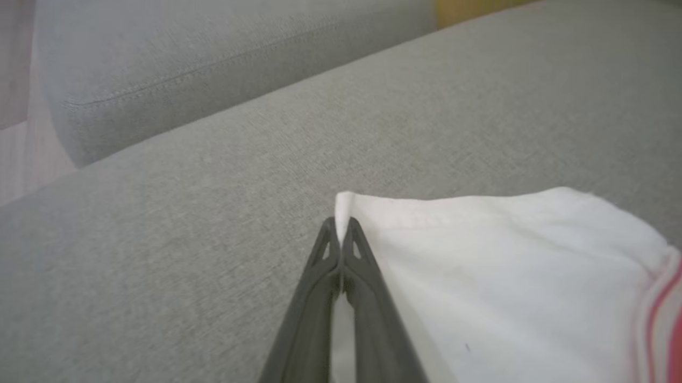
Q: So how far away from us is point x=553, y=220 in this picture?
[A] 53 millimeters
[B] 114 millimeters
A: B
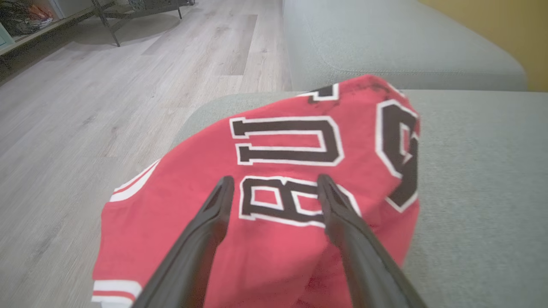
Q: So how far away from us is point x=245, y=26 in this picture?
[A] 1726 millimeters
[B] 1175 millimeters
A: A
